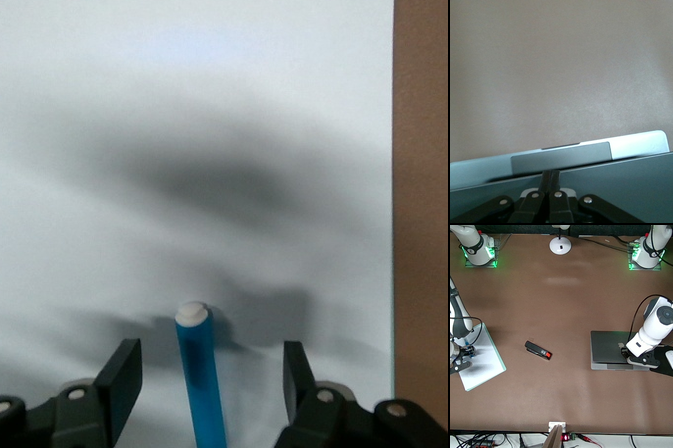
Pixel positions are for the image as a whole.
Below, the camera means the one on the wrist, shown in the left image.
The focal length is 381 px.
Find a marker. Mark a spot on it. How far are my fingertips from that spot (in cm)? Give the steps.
Where the fingertips would meet: at (214, 360), depth ≈ 16.4 cm
Marker: at (200, 387), depth ≈ 17.8 cm
Forward = object depth - fingertip depth = 17.8 - 16.4 = 1.4 cm
Right of the fingertips ≈ -0.8 cm
Down from the fingertips ≈ 1.8 cm
Total distance = √(forward² + right² + down²) = √(1.4² + (-0.8)² + 1.8²) = 2.4 cm
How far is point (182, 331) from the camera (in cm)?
17.0
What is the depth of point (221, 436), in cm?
19.0
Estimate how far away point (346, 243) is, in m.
0.173
